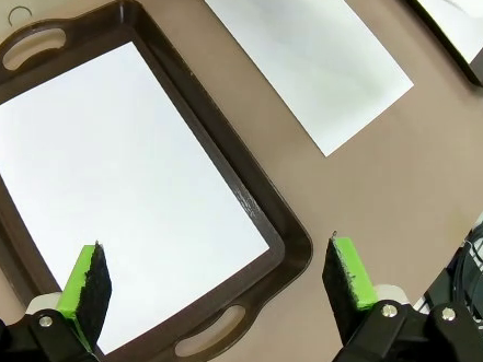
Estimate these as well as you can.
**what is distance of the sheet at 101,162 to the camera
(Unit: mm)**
approximately 421 mm

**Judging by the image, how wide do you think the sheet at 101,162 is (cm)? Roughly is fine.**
approximately 21 cm

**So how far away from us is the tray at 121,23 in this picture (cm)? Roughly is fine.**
approximately 49 cm

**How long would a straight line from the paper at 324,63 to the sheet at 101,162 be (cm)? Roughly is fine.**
approximately 33 cm

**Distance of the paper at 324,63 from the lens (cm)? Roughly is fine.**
approximately 53 cm

